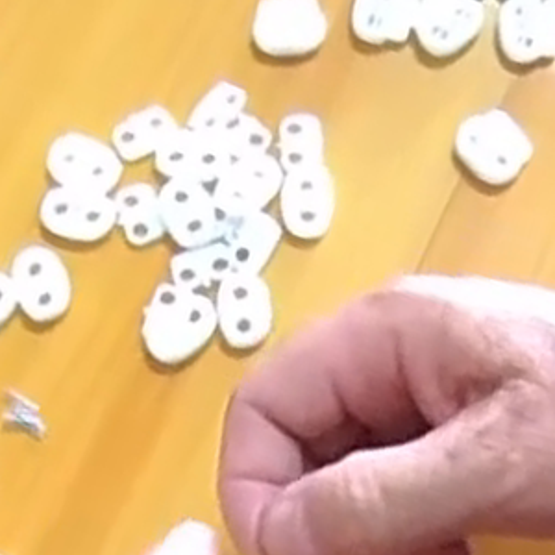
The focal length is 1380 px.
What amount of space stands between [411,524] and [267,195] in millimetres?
149

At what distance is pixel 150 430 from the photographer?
0.41m

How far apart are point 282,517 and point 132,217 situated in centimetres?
14.0

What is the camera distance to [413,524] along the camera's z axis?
30.0 cm

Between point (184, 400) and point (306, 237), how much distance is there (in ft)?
0.20

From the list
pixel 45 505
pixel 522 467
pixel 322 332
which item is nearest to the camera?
pixel 522 467

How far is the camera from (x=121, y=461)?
40.7 centimetres

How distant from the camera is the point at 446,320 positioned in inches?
12.50

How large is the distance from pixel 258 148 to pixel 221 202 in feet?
0.07

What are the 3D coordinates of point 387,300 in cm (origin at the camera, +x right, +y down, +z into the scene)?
(2.6, 0.6, 32.9)

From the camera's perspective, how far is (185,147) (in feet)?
1.41

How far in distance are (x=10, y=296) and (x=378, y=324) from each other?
0.14 m

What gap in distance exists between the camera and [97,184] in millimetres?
428

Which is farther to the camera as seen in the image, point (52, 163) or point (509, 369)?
point (52, 163)

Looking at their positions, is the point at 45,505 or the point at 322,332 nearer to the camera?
the point at 322,332

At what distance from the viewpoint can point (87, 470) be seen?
40.6 centimetres

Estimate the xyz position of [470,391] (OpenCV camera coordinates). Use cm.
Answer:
(4.4, 2.6, 31.3)

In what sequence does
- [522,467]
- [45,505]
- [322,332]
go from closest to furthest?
[522,467]
[322,332]
[45,505]

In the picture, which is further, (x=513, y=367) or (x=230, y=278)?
(x=230, y=278)

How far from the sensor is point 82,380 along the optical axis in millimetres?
413

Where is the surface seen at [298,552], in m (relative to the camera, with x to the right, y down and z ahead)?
(0.005, 0.062, 0.314)

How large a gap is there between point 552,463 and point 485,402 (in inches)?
0.80

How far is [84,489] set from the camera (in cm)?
40.4
